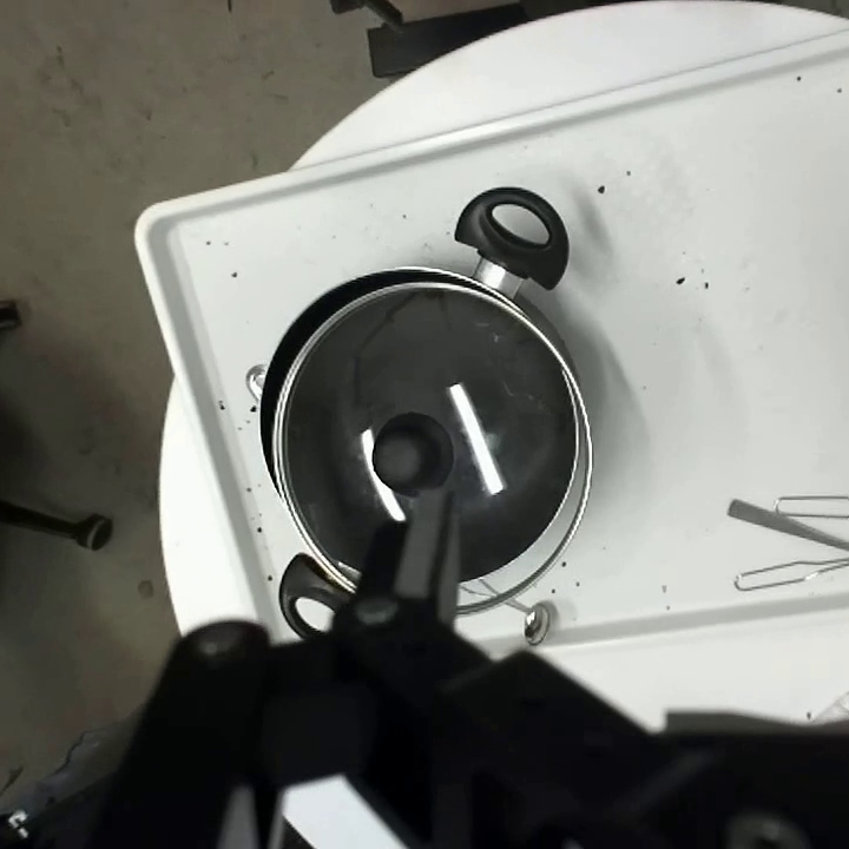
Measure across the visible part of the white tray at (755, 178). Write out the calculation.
Actual span ≈ 43.9 cm
Edge pixels: (539, 111), (670, 628)
Apparent span = sqrt((670 - 539)^2 + (628 - 111)^2) = 533 px
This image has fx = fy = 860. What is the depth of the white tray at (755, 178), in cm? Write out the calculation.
Depth = focal length * actual span / apparent span = 860 * 43.9 / 533 = 70.8 cm
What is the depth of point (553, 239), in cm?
59.7
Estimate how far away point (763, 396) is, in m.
0.698
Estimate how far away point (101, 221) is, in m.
1.659
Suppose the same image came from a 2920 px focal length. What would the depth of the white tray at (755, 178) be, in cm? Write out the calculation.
Depth = focal length * actual span / apparent span = 2920 * 43.9 / 533 = 240.5 cm
